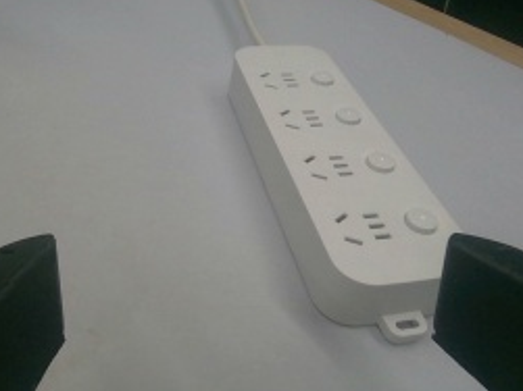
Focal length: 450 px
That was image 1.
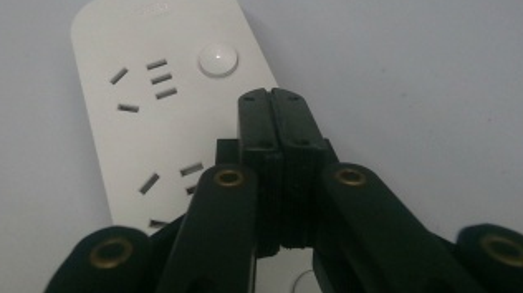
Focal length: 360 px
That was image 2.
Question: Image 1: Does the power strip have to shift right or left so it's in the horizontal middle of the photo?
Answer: left

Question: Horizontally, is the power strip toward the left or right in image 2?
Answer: left

